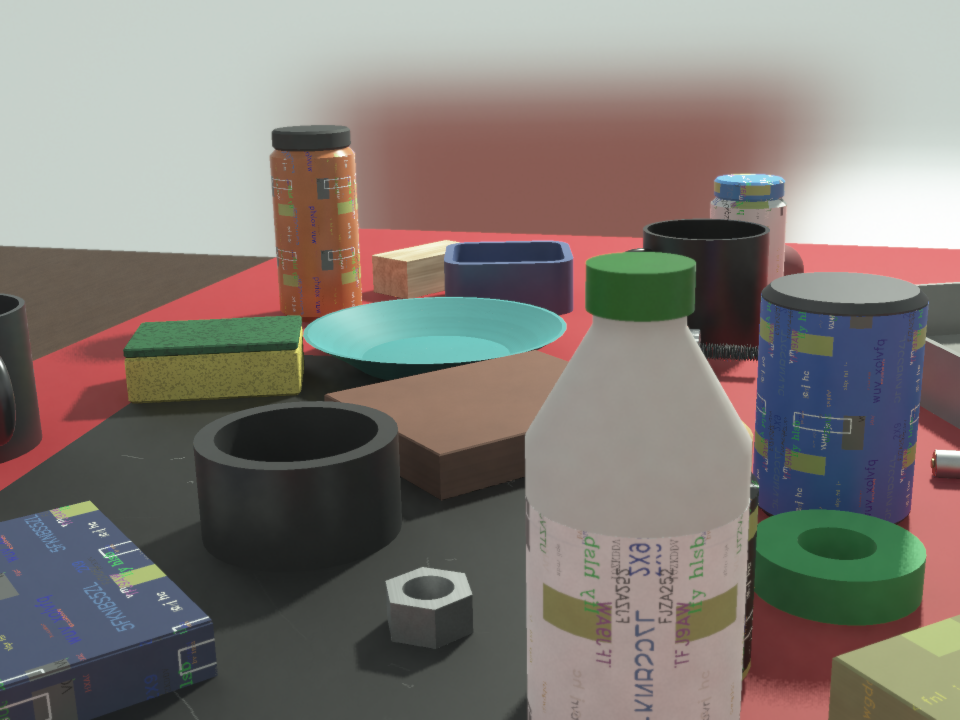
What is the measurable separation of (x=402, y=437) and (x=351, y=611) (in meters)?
0.145

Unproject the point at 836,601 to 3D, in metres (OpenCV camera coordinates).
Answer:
(0.140, 0.095, 0.464)

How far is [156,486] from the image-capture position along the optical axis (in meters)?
0.619

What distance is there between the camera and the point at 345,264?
941mm

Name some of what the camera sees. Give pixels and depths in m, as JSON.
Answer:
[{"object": "nut", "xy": [429, 615], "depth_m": 0.450}, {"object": "plate", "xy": [431, 333], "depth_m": 0.887}]

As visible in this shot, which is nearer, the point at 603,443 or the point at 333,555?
the point at 603,443

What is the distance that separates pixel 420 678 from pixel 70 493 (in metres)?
0.265

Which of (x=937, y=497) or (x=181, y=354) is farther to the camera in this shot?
(x=181, y=354)

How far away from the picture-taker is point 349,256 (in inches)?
37.12

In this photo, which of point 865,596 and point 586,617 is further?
point 865,596

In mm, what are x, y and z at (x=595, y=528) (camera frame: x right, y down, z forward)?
(31, 45, 315)

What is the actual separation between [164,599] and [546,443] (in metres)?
0.198

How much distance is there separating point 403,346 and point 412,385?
0.539ft

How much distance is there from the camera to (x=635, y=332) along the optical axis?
316 mm

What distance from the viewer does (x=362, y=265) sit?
3.826ft

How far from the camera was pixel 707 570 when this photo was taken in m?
0.319

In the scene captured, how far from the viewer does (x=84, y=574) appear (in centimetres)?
47.1

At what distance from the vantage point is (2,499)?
1.990ft
